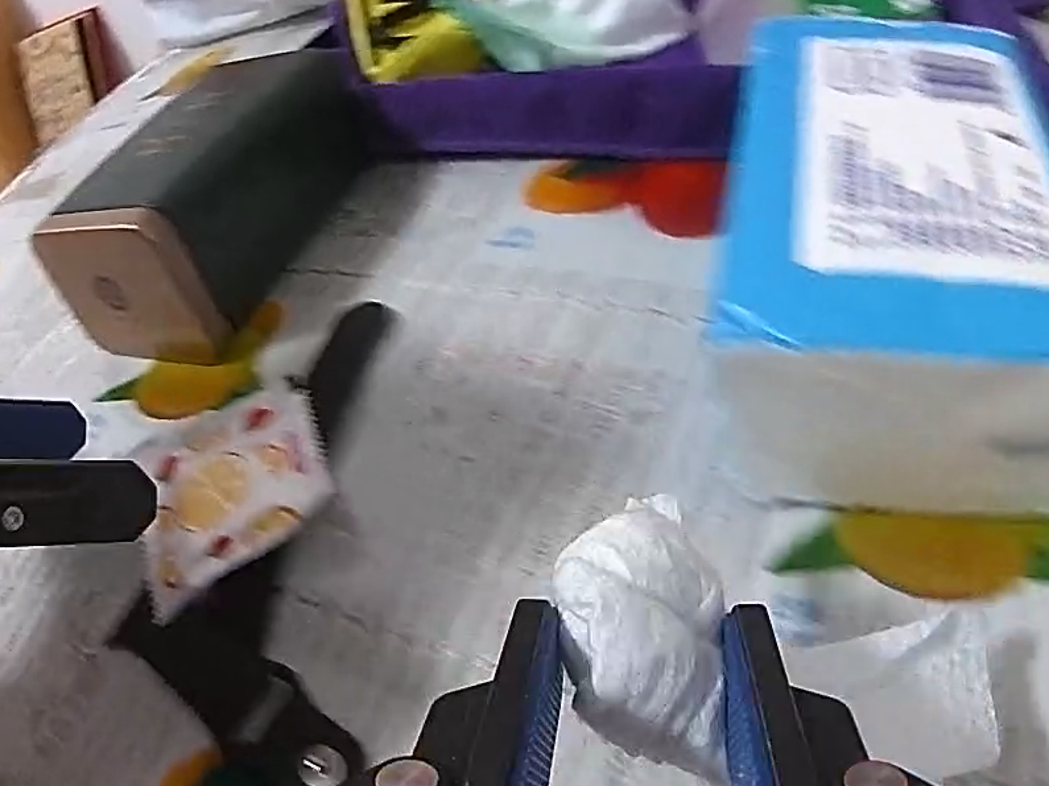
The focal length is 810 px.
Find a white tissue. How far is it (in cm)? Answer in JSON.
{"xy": [641, 603], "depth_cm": 11.1}
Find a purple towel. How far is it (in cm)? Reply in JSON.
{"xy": [672, 103], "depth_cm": 28.1}
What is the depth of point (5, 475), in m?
0.134
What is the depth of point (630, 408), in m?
0.221
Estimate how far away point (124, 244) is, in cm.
22.2
